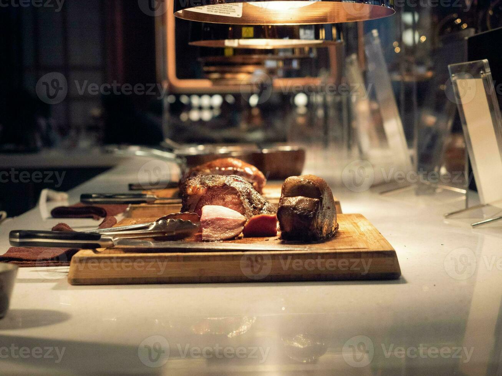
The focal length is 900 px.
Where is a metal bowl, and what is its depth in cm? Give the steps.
Pixel: (280, 161)
Edge pixels: (253, 162), (305, 161)
Apparent span = sqrt((305 - 253)**2 + (162 - 161)**2) = 52 px
Actual span ~ 12.4 cm
Depth = focal length * actual span / apparent span = 900 * 12.4 / 52 = 214.6 cm
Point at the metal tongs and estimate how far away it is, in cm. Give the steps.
Pixel: (110, 235)
Edge pixels: (10, 243), (199, 225)
Apparent span = sqrt((199 - 10)**2 + (243 - 225)**2) = 190 px
Actual span ~ 26.1 cm
Depth = focal length * actual span / apparent span = 900 * 26.1 / 190 = 123.6 cm
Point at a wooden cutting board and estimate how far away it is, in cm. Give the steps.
Pixel: (246, 264)
Edge pixels: (70, 269), (394, 251)
Apparent span = sqrt((394 - 70)**2 + (269 - 251)**2) = 324 px
Actual span ~ 43.2 cm
Depth = focal length * actual span / apparent span = 900 * 43.2 / 324 = 120.0 cm
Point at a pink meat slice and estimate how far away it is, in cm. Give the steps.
Pixel: (221, 223)
Edge pixels: (200, 221), (244, 224)
Apparent span = sqrt((244 - 200)**2 + (224 - 221)**2) = 44 px
Actual span ~ 6.3 cm
Depth = focal length * actual span / apparent span = 900 * 6.3 / 44 = 128.9 cm
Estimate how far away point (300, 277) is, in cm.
120.1
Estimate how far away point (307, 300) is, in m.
1.129
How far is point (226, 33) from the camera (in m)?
1.490
